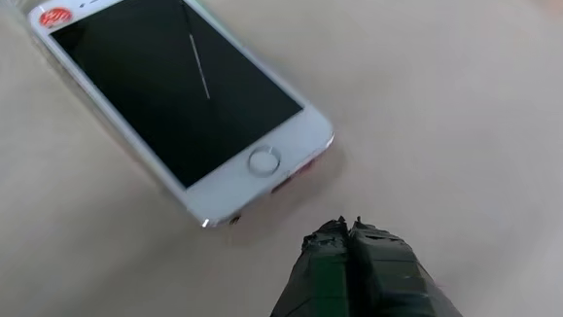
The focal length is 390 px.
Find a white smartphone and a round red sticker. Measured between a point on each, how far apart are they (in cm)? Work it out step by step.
White smartphone: pixel (258, 138), depth ~ 13.4 cm
Round red sticker: pixel (54, 17), depth ~ 14.8 cm
Difference in the image plane ~ 9.5 cm
Depth difference = 14.8 - 13.4 = 1.4 cm
Straight-line distance = sqrt(difference in the image plane**2 + depth difference**2) = sqrt(9.5**2 + 1.4**2) = 9.6 cm
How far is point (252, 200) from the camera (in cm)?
12.6
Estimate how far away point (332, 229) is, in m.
0.094
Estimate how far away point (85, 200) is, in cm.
12.7
